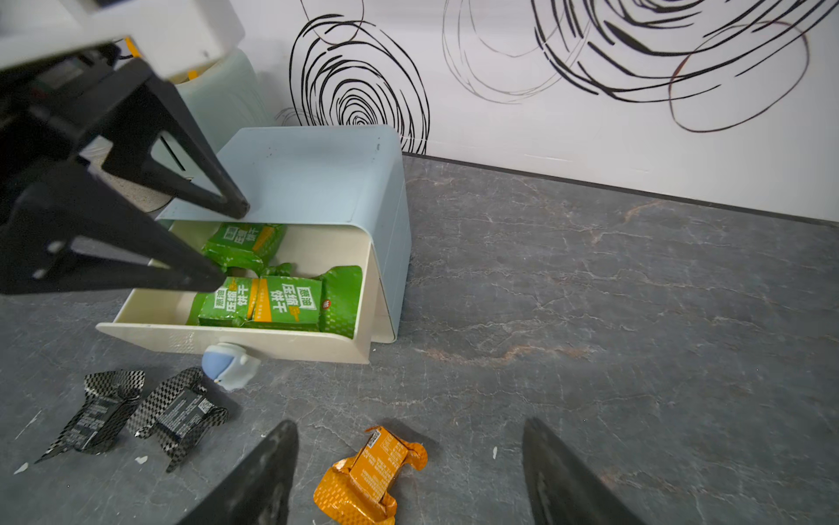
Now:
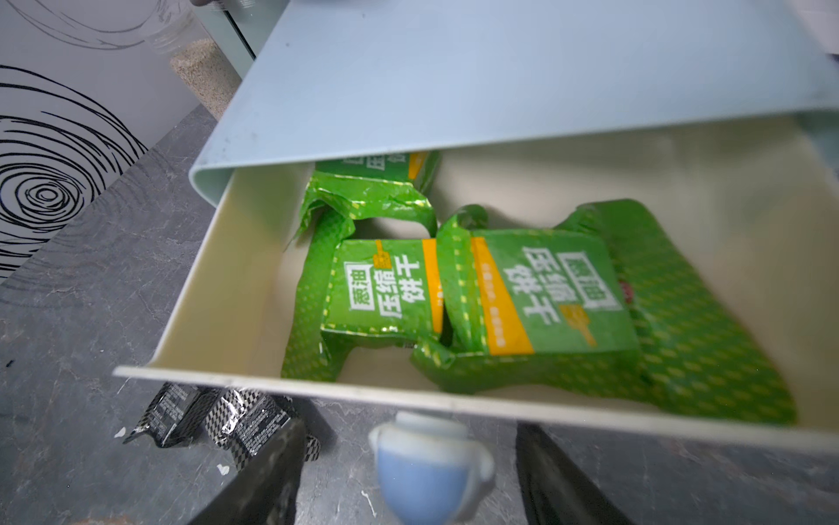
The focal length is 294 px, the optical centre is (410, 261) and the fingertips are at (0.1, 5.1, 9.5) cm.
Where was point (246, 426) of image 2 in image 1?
[167, 414]
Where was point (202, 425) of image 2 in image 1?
[120, 434]
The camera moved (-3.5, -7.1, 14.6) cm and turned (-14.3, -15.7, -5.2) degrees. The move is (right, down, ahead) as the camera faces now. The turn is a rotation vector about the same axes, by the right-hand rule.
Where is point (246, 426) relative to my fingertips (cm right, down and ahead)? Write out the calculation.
Same point in image 1: (167, 414)
Lens distortion: small
Corrected for the turn = (167, 414) rotated by (14.3, 15.7, 5.2) degrees = (285, 300)
Disparity in y = 300 - 426 = -126 px
Pixels from centre = 300 - 261 = 39 px
Depth = (focal length * move down - pixels from centre * move ahead) / disparity = (294 * (-7.1) - 39 * 14.6) / (-126) = (-2087.4 - 569.4) / (-126) = -2656.8 / (-126) = 21.1 cm
Right of the camera: about -11.8 cm
Down from the camera: about 11.1 cm
From the fingertips = (right, down, depth) - fingertips = (-11.8, 11.1, 21.1) - (0.1, 5.1, 9.5) = (-11.9, 6.0, 11.6) cm
Between the fingers? no
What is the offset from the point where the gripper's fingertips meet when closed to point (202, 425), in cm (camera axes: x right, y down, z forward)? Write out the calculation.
Same point in image 1: (120, 434)
Lens distortion: small
Corrected for the turn = (120, 434) rotated by (14.3, 15.7, 5.2) degrees = (256, 309)
Disparity in y = 309 - 425 = -116 px
Pixels from centre = 309 - 261 = 48 px
Depth = (focal length * move down - pixels from centre * move ahead) / disparity = (294 * (-7.1) - 48 * 14.6) / (-116) = (-2087.4 - 700.8) / (-116) = -2788.2 / (-116) = 24.0 cm
Right of the camera: about -17.0 cm
Down from the camera: about 12.5 cm
From the fingertips = (right, down, depth) - fingertips = (-17.0, 12.5, 24.0) - (0.1, 5.1, 9.5) = (-17.1, 7.4, 14.5) cm
Between the fingers? no
